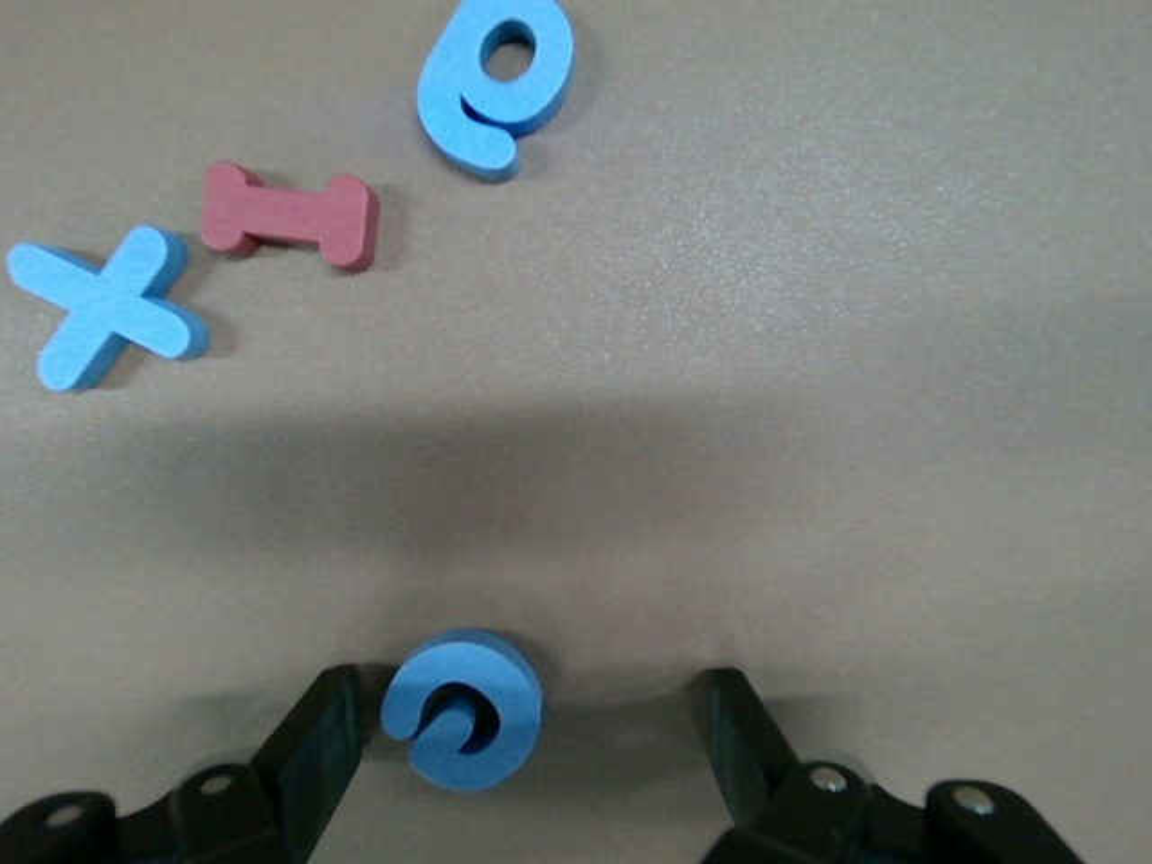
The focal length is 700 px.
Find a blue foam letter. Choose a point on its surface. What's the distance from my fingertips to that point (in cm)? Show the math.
Where the fingertips would meet: pixel (534, 688), depth ≈ 16.4 cm
Blue foam letter: pixel (474, 116), depth ≈ 13.2 cm
Ahead = object depth − fingertip depth = 13.2 − 16.4 = -3.2 cm
Right of the fingertips ≈ -0.9 cm
Down from the fingertips ≈ -12.0 cm
Distance = √(ahead² + right² + down²) = √((-3.2)² + (-0.9)² + (-12.0)²) = 12.5 cm
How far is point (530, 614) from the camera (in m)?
0.145
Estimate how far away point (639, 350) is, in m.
0.139
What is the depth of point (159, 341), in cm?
13.4
